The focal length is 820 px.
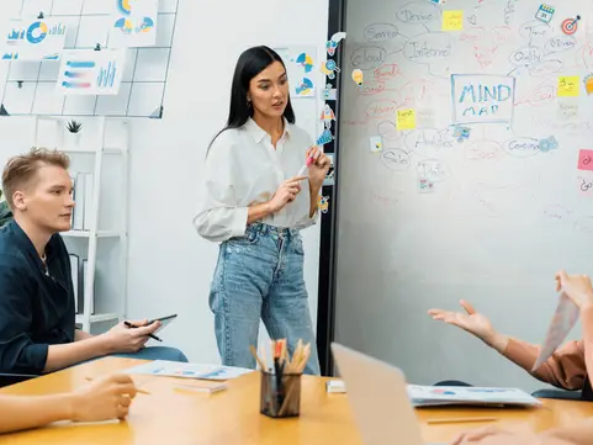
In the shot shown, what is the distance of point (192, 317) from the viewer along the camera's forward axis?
12.7 feet

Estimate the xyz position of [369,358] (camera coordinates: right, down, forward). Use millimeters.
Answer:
(100, 186, 1122)

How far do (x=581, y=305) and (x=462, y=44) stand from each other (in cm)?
196

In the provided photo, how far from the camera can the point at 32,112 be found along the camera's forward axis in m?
4.08

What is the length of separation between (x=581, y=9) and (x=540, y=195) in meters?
0.76

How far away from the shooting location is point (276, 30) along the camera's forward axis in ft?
12.2

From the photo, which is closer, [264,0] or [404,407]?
[404,407]

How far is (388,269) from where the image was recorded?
357cm

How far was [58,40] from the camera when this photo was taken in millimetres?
3970

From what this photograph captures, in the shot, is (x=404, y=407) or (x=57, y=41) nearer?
(x=404, y=407)

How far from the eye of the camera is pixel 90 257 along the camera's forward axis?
147 inches

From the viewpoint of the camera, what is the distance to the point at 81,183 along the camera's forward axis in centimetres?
384

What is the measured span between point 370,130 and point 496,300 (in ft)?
2.96

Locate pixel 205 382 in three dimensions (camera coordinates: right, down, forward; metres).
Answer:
(-0.21, 0.36, 1.84)

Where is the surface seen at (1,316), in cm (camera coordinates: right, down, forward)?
(-79, 25, 220)

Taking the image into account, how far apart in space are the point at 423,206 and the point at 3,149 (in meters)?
2.18

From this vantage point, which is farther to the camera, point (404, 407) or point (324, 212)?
point (324, 212)

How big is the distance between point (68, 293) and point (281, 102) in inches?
39.6

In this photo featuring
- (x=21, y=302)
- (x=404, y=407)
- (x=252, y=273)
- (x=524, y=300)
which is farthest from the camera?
(x=524, y=300)

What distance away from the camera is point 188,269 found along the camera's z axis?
12.7 ft

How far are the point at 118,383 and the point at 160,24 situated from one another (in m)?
2.67

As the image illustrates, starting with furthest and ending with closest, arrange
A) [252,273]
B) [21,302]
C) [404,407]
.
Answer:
[252,273] > [21,302] > [404,407]

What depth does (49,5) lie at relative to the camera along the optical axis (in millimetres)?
4067
